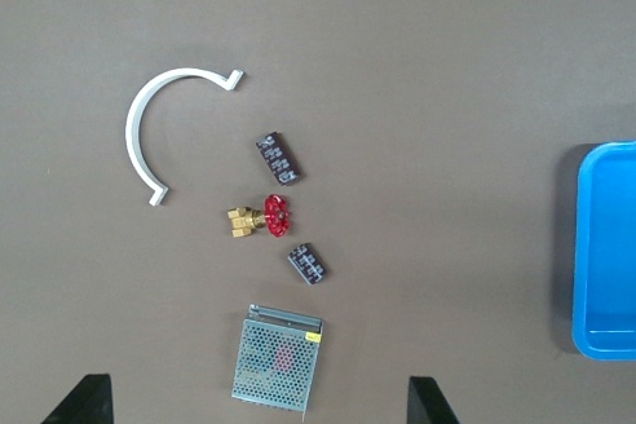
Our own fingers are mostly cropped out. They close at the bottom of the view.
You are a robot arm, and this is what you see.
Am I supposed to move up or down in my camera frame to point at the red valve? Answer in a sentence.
The gripper, to aim squarely at the red valve, must move in the image up.
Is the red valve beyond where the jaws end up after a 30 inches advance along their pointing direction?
no
